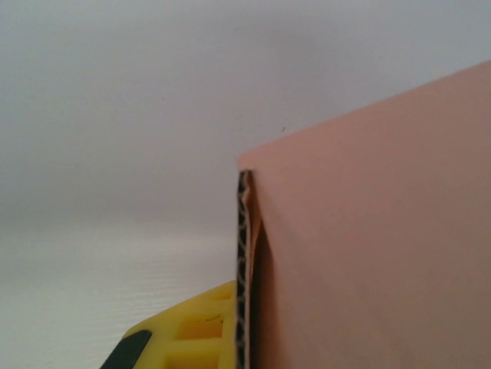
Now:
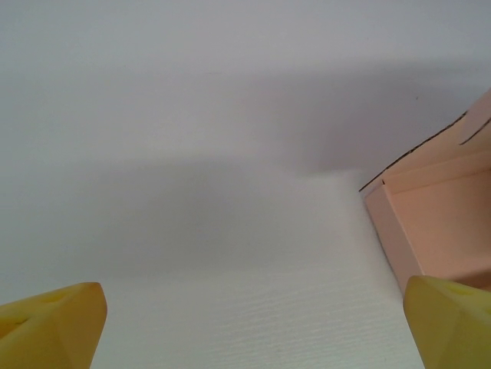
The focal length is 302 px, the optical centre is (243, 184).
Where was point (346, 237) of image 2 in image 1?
hidden
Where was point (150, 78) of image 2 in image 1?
out of view
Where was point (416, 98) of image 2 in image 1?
[287, 123]
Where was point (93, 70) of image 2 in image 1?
out of view
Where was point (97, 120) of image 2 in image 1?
out of view
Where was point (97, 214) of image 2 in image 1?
out of view
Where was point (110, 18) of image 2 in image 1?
out of view
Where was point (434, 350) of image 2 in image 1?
on the gripper
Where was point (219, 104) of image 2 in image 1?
out of view
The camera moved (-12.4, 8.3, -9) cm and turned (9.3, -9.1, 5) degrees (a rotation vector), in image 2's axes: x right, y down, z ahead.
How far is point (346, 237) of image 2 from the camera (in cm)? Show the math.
Match in image 1: hidden, so can't triangulate
Depth by eye ≈ 26.9 cm
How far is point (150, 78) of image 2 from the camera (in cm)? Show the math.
Match in image 1: out of view, so can't triangulate
Depth by eye ≈ 31.3 cm
